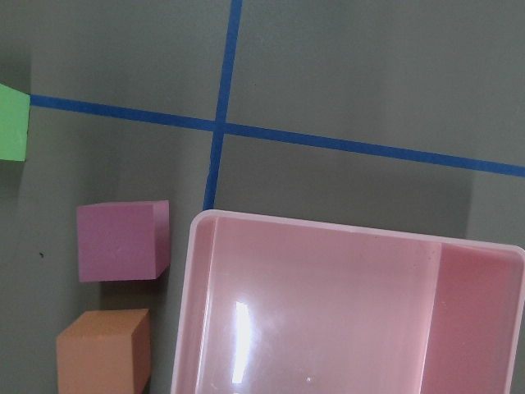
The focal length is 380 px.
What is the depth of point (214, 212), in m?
0.262
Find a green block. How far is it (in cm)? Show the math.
Position in the image: (13, 102)
Edge pixels: (14, 90), (14, 160)
Size in the image = 160 - 90 = 70 px
Physical size ≈ 6.1 cm
Distance = focal length * physical size / size in the image = 380 * 6.1 / 70 = 33.1 cm
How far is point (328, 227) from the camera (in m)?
0.268
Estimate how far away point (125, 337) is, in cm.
30.2
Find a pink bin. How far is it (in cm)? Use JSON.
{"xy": [298, 307], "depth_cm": 37.3}
